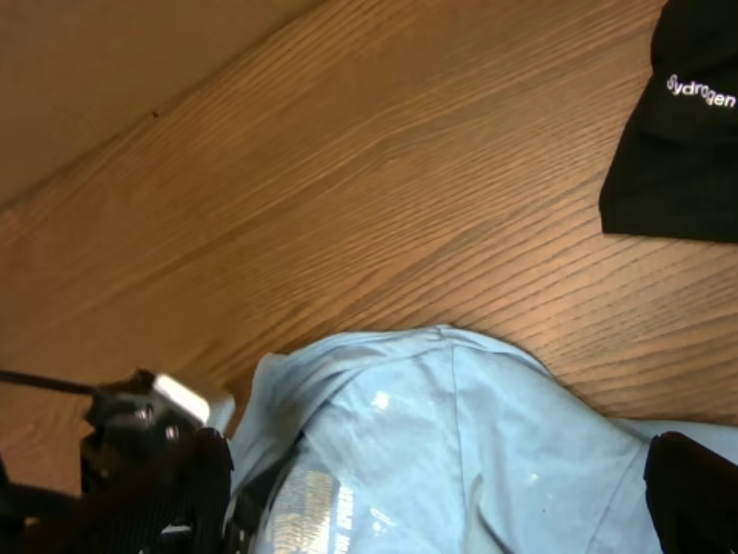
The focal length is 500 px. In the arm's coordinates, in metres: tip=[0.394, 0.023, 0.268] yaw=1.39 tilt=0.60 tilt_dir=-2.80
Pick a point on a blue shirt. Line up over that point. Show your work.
Blue shirt: pixel (457, 448)
Spot straight below the gripper: (563, 356)
Offset right in the image ~ -0.079 m
Offset up in the image ~ -0.071 m
Image right, in the arm's axes = (cos(yaw), sin(yaw)) = (cos(1.39), sin(1.39)) = (0.180, 0.984)
Image up, in the arm's axes = (-sin(yaw), cos(yaw)) = (-0.984, 0.180)
Move = offset right * image right + offset up * image up = -0.079 * (0.180, 0.984) + (-0.071) * (-0.984, 0.180) = (0.056, -0.091) m
Goal = tip + move = (0.394, 0.023) + (0.056, -0.091) = (0.450, -0.068) m
Length of the move = sqrt(0.056**2 + (-0.091)**2) = 0.107 m
Lined up to begin with (within 0.02 m)? 0.107 >= 0.02, so no
